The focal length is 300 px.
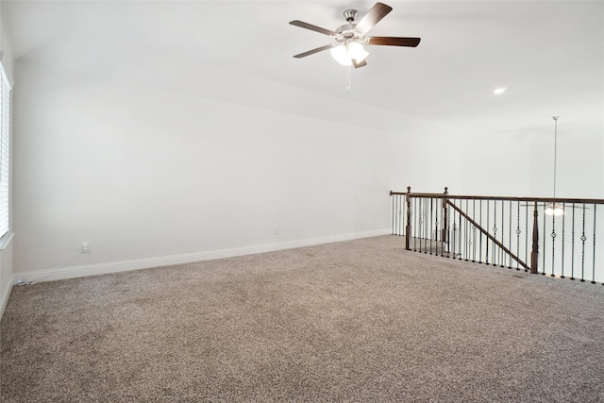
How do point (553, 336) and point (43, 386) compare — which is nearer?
point (43, 386)

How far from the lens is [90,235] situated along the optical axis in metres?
3.60

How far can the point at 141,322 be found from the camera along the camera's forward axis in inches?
93.4

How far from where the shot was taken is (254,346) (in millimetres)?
2000

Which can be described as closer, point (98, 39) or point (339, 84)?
point (98, 39)

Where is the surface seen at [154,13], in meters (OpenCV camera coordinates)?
(-1.30, -1.66, 2.64)

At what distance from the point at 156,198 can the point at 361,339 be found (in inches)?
126

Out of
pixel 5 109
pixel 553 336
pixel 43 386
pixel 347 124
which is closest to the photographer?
pixel 43 386

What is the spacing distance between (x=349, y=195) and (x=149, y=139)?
378cm

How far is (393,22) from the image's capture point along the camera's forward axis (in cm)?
277

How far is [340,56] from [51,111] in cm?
323

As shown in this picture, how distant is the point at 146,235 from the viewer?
3.96 metres

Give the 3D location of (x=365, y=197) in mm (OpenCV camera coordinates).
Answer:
(1365, -81, 6402)

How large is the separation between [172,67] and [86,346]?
305 centimetres

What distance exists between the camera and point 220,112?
4465 mm

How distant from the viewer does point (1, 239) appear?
266cm

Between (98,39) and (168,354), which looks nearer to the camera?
(168,354)

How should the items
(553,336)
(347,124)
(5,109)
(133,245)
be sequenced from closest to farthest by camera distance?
(553,336)
(5,109)
(133,245)
(347,124)

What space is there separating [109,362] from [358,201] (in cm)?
513

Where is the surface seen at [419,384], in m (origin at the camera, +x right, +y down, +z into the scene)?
(0.64, 0.99, 1.62)

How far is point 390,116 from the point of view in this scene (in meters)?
6.12

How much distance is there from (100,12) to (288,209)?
3.56 m

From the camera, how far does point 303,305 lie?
270 cm
